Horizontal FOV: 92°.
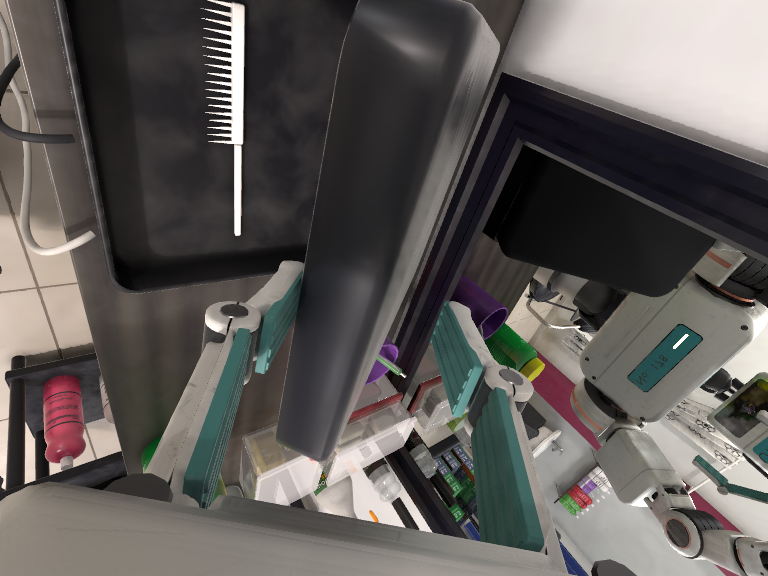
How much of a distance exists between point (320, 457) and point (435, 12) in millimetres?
221

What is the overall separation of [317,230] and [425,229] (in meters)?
0.141

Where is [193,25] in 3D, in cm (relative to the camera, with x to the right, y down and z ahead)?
(-13.2, -18.2, 25.8)

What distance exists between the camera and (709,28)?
29.3cm

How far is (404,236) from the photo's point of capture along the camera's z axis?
0.456 feet

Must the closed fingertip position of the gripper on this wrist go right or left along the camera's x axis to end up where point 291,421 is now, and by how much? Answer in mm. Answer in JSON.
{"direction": "left", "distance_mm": 47}

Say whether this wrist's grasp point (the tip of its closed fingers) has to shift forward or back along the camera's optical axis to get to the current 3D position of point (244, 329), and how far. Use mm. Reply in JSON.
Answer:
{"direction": "back", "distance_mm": 57}

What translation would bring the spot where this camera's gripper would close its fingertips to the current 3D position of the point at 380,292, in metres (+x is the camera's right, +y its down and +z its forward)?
(0.004, -0.013, -0.021)

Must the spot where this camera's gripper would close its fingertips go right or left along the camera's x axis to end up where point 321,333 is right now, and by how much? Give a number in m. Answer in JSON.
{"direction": "left", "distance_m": 0.023}

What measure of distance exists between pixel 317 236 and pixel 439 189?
0.407 ft

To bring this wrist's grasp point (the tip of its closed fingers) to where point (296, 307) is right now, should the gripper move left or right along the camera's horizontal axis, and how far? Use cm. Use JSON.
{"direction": "left", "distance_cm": 3.4}

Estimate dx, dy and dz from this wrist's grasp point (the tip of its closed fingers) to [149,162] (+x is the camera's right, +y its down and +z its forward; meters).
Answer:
(-0.179, -0.114, 0.122)

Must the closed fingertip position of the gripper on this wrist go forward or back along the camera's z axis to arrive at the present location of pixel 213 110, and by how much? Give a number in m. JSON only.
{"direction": "forward", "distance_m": 0.124}

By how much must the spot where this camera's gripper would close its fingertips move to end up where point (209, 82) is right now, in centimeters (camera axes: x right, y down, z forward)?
(-12.7, -17.1, 11.1)

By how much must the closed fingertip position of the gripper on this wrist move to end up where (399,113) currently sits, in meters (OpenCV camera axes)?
(0.010, -0.068, -0.058)

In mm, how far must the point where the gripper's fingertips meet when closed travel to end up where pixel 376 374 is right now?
382

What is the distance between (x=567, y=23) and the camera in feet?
1.228

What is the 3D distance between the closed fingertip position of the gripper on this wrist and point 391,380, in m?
0.540

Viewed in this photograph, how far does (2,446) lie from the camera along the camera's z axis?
148.5 centimetres

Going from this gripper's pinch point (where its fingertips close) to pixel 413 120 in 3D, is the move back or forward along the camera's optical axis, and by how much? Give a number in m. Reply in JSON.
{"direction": "back", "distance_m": 0.058}
